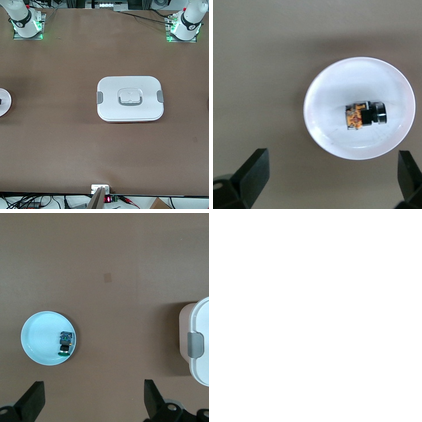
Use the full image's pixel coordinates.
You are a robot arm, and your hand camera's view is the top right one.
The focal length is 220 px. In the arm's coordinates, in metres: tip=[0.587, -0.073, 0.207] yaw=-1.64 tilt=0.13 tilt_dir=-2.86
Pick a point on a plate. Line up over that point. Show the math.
Plate: pixel (337, 86)
Where the gripper would land: (336, 82)
Gap right in the picture ≈ 0.002 m
Gap up in the picture ≈ -0.007 m
Picture right, in the arm's axes = (cos(yaw), sin(yaw)) = (cos(-1.64), sin(-1.64)) = (-0.069, -0.998)
Picture up, in the arm's axes = (-sin(yaw), cos(yaw)) = (0.998, -0.069)
Move = gap right * picture right + gap up * picture up = 0.002 * (-0.069, -0.998) + (-0.007) * (0.998, -0.069) = (-0.007, -0.002) m
New position = tip + move = (0.587, -0.073) + (-0.007, -0.002) = (0.580, -0.075) m
Distance to move = sqrt((-0.007)^2 + (-0.002)^2) = 0.007 m
Lined up to begin with (within 0.02 m)? 0.007 < 0.02, so yes
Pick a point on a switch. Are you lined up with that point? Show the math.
Switch: pixel (365, 115)
Where the gripper would land: (336, 82)
Gap right in the picture ≈ 0.044 m
Gap up in the picture ≈ -0.049 m
Picture right, in the arm's axes = (cos(yaw), sin(yaw)) = (cos(-1.64), sin(-1.64)) = (-0.069, -0.998)
Picture up, in the arm's axes = (-sin(yaw), cos(yaw)) = (0.998, -0.069)
Move = gap right * picture right + gap up * picture up = 0.044 * (-0.069, -0.998) + (-0.049) * (0.998, -0.069) = (-0.052, -0.041) m
New position = tip + move = (0.587, -0.073) + (-0.052, -0.041) = (0.535, -0.114) m
Distance to move = sqrt((-0.052)^2 + (-0.041)^2) = 0.066 m
Lined up (within 0.02 m)? 0.066 >= 0.02, so no
